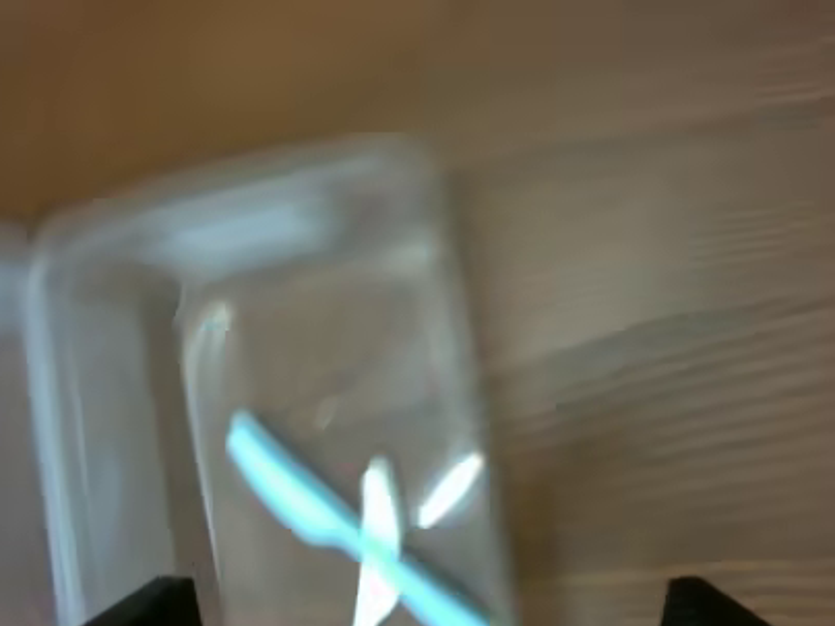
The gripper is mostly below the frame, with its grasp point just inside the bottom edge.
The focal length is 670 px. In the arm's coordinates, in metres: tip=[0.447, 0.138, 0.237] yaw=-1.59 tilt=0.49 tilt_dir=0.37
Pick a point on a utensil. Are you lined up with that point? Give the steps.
Utensil: at (296, 496)
Going straight down, the gripper lands at: (518, 450)
Error right in the picture ≈ -0.118 m
Error up in the picture ≈ -0.028 m
Picture right, in the arm's axes = (cos(yaw), sin(yaw)) = (cos(-1.59), sin(-1.59)) = (-0.019, -1.000)
Picture up, in the arm's axes = (-sin(yaw), cos(yaw)) = (1.000, -0.019)
Move = error right × picture right + error up × picture up = -0.118 × (-0.019, -1.000) + (-0.028) × (1.000, -0.019) = (-0.026, 0.119) m
Target = tip + move = (0.447, 0.138) + (-0.026, 0.119) = (0.421, 0.257) m
Length of the move = √((-0.026)² + 0.119²) = 0.122 m
Lined up (within 0.02 m)? 0.122 ≥ 0.02, so no
